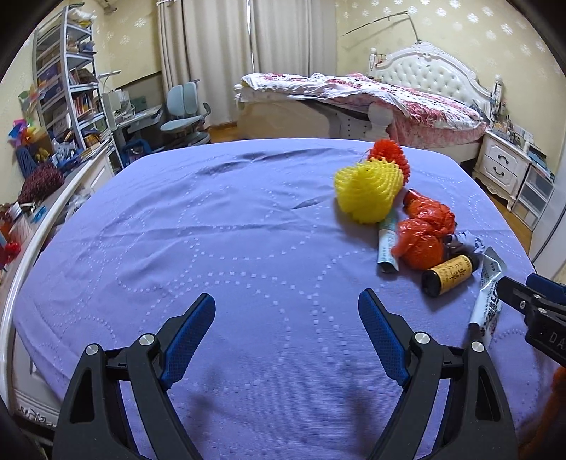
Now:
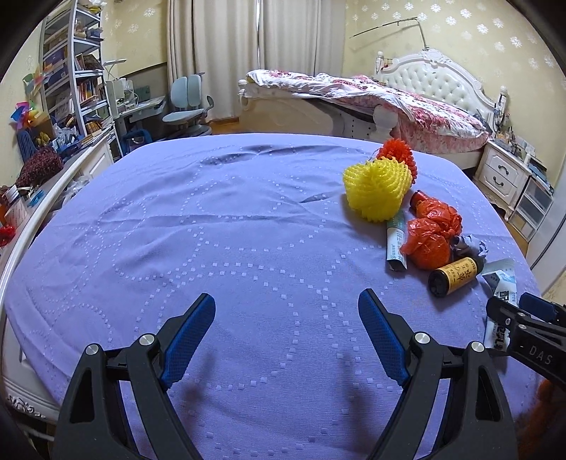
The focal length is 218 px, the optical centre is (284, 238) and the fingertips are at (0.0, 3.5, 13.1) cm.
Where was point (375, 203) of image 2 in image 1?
[365, 206]
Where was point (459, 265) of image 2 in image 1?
[452, 264]
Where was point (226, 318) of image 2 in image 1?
[221, 325]
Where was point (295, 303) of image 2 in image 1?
[287, 309]
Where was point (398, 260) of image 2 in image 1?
[388, 263]
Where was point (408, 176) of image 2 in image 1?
[399, 176]
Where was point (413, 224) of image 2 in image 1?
[403, 226]
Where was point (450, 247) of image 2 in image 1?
[444, 246]
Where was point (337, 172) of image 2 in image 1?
[329, 176]
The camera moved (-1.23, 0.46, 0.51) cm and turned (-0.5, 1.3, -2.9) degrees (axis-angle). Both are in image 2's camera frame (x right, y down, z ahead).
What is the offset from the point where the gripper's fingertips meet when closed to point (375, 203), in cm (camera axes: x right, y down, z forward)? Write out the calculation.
In image 1: (365, 206)
Lens distortion: too large to triangulate
Estimated depth ≈ 18.6 cm
Right of the camera ≈ 8.4 cm
Down from the camera ≈ -3.2 cm
Offset = (right, down, depth) − fingertips = (8.4, -3.2, 18.6) − (0.0, 3.5, 13.1) = (8.4, -6.7, 5.5) cm
Would closing now pinch that exact spot? no
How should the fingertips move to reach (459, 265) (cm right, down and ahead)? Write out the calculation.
In image 1: (452, 264)
Lens distortion: too large to triangulate
Estimated depth ≈ 13.7 cm
Right of the camera ≈ 14.6 cm
Down from the camera ≈ 2.3 cm
Offset = (right, down, depth) − fingertips = (14.6, 2.3, 13.7) − (0.0, 3.5, 13.1) = (14.6, -1.2, 0.6) cm
Would closing now pinch that exact spot? no
